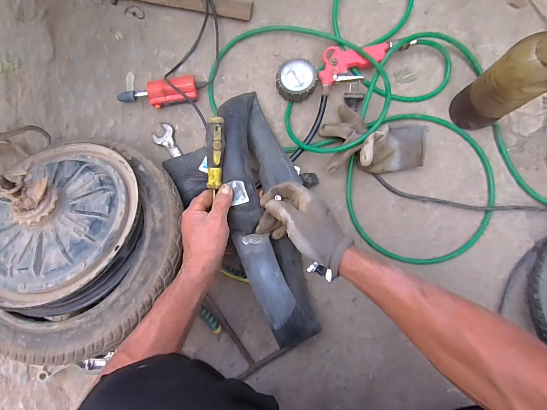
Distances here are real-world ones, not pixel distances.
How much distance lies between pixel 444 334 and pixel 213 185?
1.063ft

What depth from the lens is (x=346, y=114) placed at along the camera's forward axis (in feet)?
1.80

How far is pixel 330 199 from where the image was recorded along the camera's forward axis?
568 millimetres

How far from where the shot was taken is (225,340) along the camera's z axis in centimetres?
53.6

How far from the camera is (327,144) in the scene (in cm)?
55.3

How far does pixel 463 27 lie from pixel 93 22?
28.32 inches

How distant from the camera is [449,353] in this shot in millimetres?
332

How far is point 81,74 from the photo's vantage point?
57.2 centimetres

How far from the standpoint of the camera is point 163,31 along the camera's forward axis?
59.0 cm

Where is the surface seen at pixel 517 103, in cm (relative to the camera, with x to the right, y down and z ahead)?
(35.4, -14.9, 48.9)

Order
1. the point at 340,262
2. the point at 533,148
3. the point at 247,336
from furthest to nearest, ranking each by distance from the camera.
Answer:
1. the point at 533,148
2. the point at 247,336
3. the point at 340,262

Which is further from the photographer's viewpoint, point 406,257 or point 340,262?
point 406,257

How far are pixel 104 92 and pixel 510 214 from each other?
2.526 feet

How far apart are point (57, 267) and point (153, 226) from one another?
0.13 m

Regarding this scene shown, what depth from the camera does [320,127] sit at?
1.862 ft

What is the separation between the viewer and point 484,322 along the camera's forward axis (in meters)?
0.32

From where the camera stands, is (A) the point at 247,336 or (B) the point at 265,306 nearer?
(B) the point at 265,306

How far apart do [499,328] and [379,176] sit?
305 mm

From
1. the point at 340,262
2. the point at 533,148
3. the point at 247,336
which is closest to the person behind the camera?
the point at 340,262

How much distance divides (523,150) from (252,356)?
2.004 ft

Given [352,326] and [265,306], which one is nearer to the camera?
[265,306]

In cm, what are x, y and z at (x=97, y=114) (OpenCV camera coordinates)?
(-34.2, -17.5, 56.5)

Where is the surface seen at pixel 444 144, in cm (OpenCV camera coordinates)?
(30.2, -10.9, 58.5)
